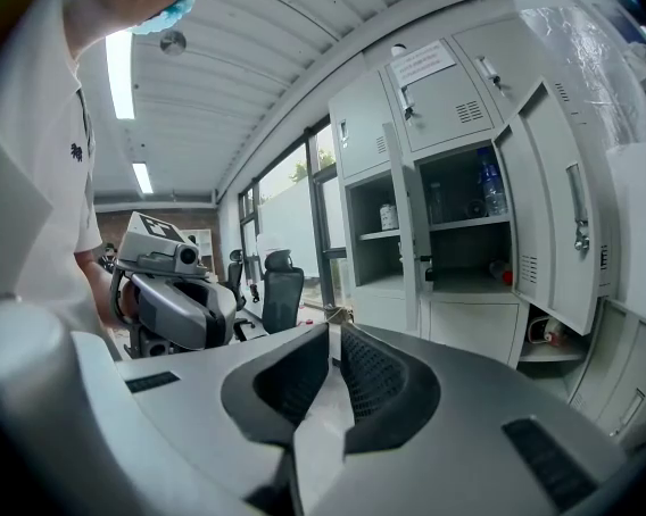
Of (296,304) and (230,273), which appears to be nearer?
(296,304)

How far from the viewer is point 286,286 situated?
50.77 inches

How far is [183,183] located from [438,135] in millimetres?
4600

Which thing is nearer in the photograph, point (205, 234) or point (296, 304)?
point (296, 304)

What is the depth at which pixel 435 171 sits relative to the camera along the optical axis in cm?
52.1

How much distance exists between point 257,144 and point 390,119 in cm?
235.0

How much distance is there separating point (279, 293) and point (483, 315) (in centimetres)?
126.2

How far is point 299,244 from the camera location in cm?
227.9

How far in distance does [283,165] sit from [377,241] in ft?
7.374

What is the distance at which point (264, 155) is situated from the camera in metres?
2.330

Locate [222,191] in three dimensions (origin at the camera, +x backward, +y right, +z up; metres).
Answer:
(-3.668, -2.450, 1.555)

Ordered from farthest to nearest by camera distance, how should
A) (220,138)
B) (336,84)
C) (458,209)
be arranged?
(220,138) → (336,84) → (458,209)

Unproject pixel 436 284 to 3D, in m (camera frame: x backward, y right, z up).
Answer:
(-0.540, 0.401, -0.102)

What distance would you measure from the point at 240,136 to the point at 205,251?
3.046 metres

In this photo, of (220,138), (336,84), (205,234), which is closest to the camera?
(336,84)

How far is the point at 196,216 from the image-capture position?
12.628 ft

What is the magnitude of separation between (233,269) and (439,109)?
2742mm

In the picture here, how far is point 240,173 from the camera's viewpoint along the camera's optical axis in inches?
112.71

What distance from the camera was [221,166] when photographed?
2.822 meters

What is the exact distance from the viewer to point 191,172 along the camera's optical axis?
274.8cm

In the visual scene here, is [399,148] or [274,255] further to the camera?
[274,255]

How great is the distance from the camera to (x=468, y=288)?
43.7cm

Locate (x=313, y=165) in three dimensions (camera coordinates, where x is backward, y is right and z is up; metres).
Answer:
(-1.805, -0.122, 1.060)
